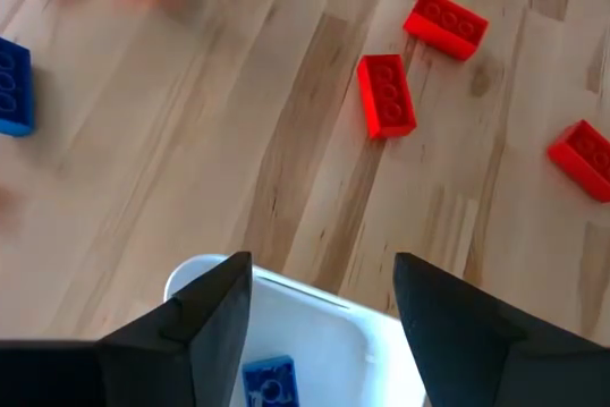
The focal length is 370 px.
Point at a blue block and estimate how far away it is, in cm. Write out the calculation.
Location: (268, 380)
Edge pixels: (244, 386), (295, 381)
Span in the image = √((295 - 244)² + (386 - 381)²) = 51 px
Physical span ≈ 3.1 cm
Depth = focal length · physical span / span in the image = 370 · 3.1 / 51 = 22.5 cm
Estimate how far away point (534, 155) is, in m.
0.31
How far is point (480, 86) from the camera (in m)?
0.32
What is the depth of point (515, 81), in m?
0.33
